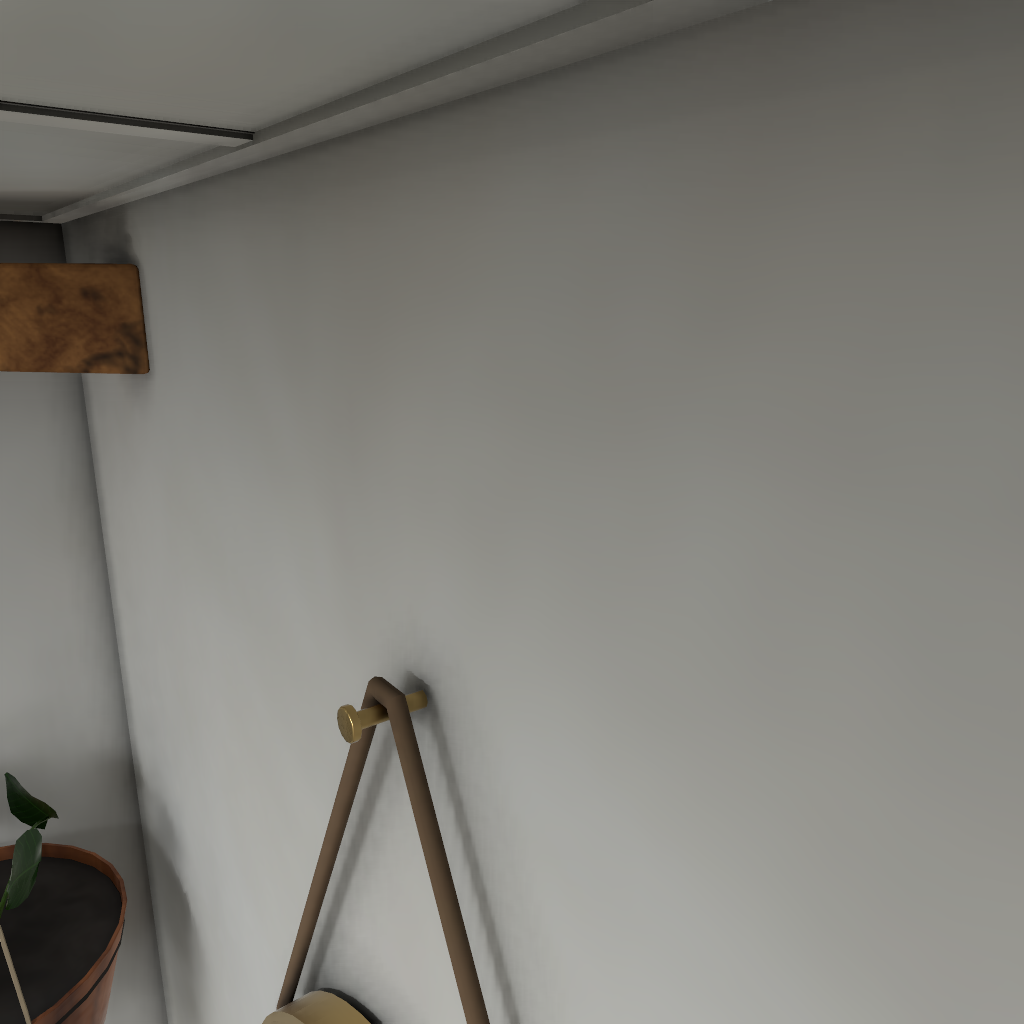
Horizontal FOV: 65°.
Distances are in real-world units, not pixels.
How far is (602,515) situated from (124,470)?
66.9 cm

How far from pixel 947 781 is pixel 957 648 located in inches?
1.18

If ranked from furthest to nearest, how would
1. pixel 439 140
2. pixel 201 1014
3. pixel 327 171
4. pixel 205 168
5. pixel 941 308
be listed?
1. pixel 201 1014
2. pixel 205 168
3. pixel 327 171
4. pixel 439 140
5. pixel 941 308

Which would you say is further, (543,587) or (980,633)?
(543,587)

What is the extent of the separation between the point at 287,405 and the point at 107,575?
2.077 ft

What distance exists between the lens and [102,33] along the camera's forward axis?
0.720 ft

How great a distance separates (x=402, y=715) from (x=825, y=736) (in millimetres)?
188

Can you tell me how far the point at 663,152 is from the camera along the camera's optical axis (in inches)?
8.06

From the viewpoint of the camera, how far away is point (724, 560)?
0.210m

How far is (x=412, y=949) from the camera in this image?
1.342 feet

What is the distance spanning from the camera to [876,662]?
180mm

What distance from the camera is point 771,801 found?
0.210m

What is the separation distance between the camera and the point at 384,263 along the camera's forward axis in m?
0.324

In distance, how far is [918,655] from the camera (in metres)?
0.172

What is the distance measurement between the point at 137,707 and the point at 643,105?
0.913 meters

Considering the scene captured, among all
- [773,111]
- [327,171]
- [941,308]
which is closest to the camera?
[941,308]

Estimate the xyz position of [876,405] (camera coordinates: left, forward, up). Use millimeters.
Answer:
(-78, 171, 23)

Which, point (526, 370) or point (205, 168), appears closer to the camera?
point (526, 370)

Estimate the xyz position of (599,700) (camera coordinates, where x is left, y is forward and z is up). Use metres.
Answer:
(-0.028, 0.259, -0.061)

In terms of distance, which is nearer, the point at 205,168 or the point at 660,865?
the point at 660,865

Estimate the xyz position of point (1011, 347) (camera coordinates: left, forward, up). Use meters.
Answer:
(-0.092, 0.148, 0.030)

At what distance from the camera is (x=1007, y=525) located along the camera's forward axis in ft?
0.505

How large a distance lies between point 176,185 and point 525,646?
0.401 m
